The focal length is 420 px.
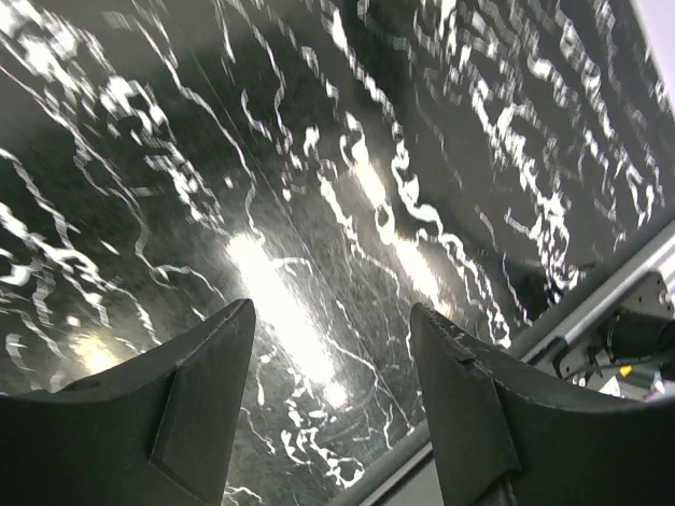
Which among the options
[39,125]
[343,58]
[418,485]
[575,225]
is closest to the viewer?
[39,125]

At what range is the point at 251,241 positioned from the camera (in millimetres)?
349

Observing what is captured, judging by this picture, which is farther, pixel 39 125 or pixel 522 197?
pixel 522 197

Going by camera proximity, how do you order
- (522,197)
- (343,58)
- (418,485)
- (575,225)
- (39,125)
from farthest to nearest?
(575,225), (522,197), (418,485), (343,58), (39,125)

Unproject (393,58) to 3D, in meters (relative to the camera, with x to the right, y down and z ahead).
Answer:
(0.053, -0.183, 0.395)

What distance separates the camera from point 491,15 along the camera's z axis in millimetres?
435

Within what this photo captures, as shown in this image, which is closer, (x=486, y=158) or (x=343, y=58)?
(x=343, y=58)

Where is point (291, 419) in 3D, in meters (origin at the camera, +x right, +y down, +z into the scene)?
(-0.040, 0.145, 0.363)

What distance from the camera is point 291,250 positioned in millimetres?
361

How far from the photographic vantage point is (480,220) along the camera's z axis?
1.419 ft

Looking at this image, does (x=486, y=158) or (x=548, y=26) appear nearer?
(x=486, y=158)

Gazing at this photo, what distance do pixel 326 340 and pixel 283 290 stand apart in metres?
0.061

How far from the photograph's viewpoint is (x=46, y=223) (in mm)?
297

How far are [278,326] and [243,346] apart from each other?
226 mm

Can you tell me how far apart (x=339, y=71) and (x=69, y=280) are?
278 mm

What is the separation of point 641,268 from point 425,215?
318 millimetres

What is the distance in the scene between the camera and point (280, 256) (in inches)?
14.09

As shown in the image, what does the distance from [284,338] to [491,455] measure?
298 mm

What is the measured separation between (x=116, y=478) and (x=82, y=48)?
33.9cm

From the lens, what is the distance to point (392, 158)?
1.296ft

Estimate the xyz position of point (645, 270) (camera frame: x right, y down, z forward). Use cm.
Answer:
(38.7, 2.2, 52.1)

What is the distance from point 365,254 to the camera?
38.6 cm

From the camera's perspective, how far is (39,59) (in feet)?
0.967
